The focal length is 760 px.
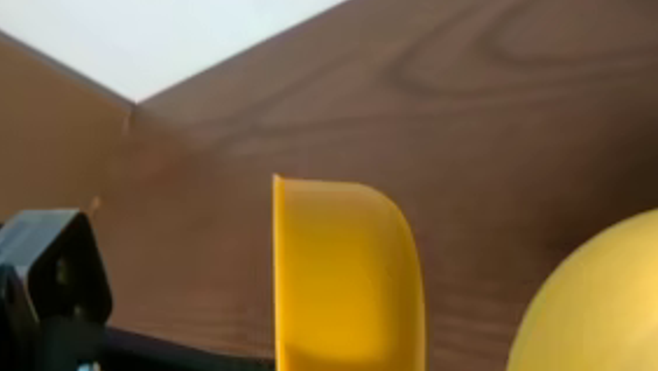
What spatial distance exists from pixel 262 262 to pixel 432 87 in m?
0.192

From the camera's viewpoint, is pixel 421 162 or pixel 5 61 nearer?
pixel 421 162

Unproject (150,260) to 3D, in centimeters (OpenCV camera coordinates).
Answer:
(-18.5, 7.8, 77.1)

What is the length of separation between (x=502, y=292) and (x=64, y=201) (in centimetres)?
67.6

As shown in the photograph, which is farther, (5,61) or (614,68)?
(5,61)

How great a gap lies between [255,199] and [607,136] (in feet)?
1.087

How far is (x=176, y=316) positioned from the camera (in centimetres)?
67.6

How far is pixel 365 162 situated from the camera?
0.553m

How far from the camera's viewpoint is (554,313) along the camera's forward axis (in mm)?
281

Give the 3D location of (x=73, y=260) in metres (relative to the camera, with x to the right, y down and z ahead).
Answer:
(-0.074, 0.022, 0.214)

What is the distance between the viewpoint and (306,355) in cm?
12.9

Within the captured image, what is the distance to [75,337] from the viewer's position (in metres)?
0.176

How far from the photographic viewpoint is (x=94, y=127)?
0.959 meters

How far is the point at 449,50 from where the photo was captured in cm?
53.3

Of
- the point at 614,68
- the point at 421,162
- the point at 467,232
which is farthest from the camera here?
the point at 421,162

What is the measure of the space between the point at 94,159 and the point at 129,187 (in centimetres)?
8.5

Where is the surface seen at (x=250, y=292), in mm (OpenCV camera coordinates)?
(-62, 86, 595)

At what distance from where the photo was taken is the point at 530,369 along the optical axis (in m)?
0.278

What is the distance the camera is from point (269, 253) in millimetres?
597

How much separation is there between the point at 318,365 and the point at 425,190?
1.204 feet

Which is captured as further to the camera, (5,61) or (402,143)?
(5,61)

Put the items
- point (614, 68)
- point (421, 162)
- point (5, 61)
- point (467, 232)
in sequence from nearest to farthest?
point (614, 68)
point (467, 232)
point (421, 162)
point (5, 61)
